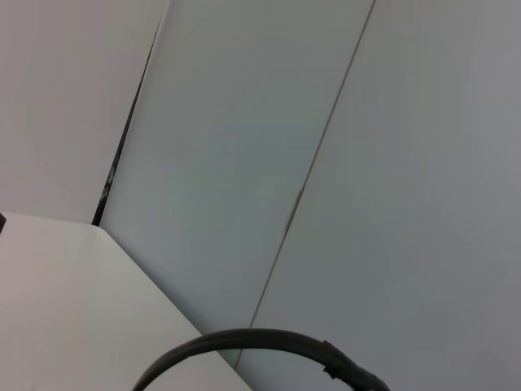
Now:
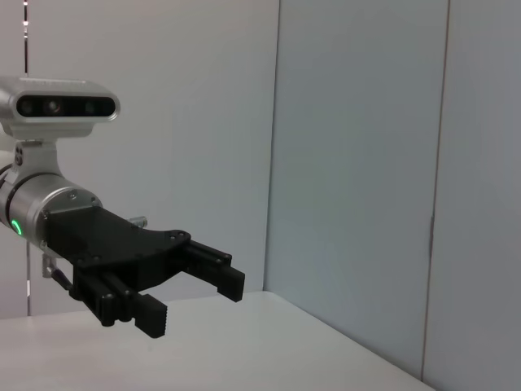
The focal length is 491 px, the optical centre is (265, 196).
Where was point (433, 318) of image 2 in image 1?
[267, 302]
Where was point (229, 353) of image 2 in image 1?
[14, 290]
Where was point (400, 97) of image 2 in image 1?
[308, 45]
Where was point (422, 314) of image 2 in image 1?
[257, 295]
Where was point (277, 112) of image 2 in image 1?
[166, 22]
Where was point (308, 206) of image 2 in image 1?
[170, 143]
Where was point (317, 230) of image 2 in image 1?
[173, 173]
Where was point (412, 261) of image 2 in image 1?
[264, 235]
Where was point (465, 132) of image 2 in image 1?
[364, 106]
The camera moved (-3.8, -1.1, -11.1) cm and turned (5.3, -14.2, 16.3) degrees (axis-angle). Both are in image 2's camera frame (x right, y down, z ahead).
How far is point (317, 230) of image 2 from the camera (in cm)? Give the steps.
Same point in image 1: (173, 173)
Lens distortion: small
Corrected for the turn = (173, 173) rotated by (-5.3, 14.2, -16.3) degrees = (298, 227)
Shift in x = 298 - 317 = -19 px
Pixels from centre = 298 - 265 = 33 px
Depth = (focal length * move right - pixels from centre * move ahead) / shift = (491 * (-3.8) - 33 * (-11.1)) / (-19) = (-1865.8 - (-366.3)) / (-19) = -1499.5 / (-19) = 78.9 cm
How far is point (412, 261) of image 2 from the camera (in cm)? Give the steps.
Same point in image 1: (264, 235)
Lens distortion: small
Corrected for the turn = (264, 235) rotated by (-5.3, 14.2, -16.3) degrees = (406, 264)
Shift in x = 406 - 412 = -6 px, too small to triangulate
Estimated depth: about 62.1 cm
